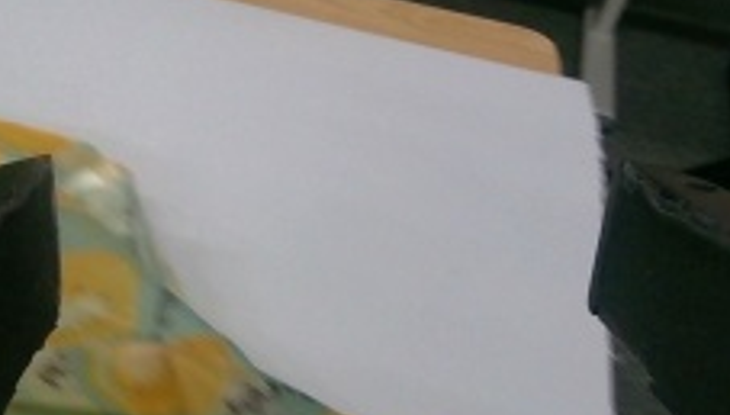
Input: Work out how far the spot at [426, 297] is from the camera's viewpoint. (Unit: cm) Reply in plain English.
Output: About 28.4 cm from the camera.
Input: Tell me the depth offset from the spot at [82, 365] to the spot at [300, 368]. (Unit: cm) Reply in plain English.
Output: Something like 5.6 cm.
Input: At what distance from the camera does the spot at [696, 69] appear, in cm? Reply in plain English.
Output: About 179.7 cm.
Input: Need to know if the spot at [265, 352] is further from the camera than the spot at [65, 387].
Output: yes
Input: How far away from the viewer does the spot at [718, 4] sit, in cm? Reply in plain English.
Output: Somewhere near 208.0 cm.
